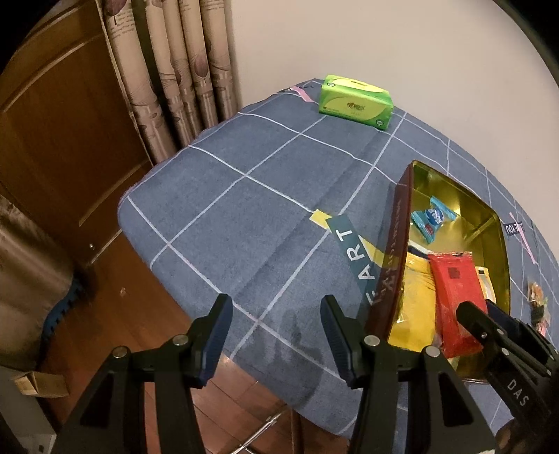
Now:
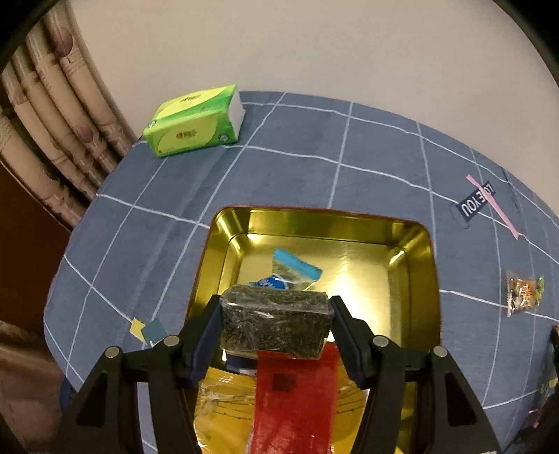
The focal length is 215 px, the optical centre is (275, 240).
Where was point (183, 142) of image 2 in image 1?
[349, 111]
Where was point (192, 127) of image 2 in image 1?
[364, 104]
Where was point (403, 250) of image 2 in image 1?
[479, 229]
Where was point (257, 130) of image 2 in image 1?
[397, 129]
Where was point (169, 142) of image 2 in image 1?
[338, 105]
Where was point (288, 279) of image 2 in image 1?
[443, 213]
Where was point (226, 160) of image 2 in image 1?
[382, 138]
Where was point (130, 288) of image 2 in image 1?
[310, 187]
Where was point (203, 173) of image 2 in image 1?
[367, 138]
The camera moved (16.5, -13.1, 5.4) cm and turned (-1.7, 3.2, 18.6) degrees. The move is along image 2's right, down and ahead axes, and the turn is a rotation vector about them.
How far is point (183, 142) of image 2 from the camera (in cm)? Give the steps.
Match in image 1: (349, 111)
Lens distortion: too large to triangulate
Depth by eye ≈ 26.3 cm
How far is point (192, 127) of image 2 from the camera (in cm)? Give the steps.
Match in image 1: (364, 104)
Lens distortion: too large to triangulate
Depth by eye ≈ 24.2 cm
